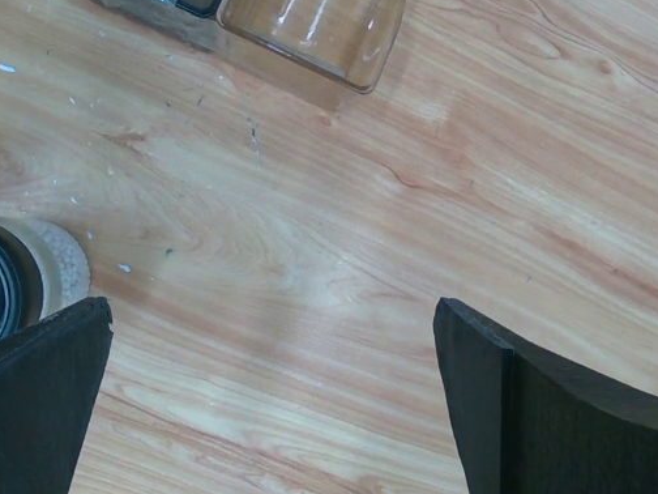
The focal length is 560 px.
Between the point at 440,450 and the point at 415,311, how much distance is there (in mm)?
86

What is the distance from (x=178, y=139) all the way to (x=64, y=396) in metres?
0.215

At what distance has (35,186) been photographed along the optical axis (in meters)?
0.295

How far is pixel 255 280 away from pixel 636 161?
25.2cm

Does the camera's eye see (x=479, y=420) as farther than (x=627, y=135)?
No

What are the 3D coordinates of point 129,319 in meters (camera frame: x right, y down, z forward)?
(-0.111, 0.041, 0.307)

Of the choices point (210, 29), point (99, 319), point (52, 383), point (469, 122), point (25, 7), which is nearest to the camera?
point (52, 383)

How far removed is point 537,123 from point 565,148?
2.4cm

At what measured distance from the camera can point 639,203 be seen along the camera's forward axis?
367mm

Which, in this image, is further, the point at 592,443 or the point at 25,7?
the point at 25,7

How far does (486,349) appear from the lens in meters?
0.113

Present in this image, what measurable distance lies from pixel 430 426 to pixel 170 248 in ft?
0.614

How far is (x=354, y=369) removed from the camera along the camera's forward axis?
0.334m

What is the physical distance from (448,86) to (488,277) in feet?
0.386

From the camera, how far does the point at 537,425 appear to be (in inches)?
3.55

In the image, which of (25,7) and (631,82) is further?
(631,82)

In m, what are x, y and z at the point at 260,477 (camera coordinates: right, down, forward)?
(-0.040, 0.134, 0.325)

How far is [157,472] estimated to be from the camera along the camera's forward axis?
0.313 metres

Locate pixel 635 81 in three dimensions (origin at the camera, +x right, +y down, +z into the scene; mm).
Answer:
(193, -104, 364)

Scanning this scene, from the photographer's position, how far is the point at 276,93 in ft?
1.050

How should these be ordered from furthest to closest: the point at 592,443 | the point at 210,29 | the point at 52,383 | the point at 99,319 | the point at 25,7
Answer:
1. the point at 25,7
2. the point at 210,29
3. the point at 99,319
4. the point at 52,383
5. the point at 592,443

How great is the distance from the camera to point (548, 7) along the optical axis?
1.152 ft

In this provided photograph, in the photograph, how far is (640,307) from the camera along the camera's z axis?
14.55 inches
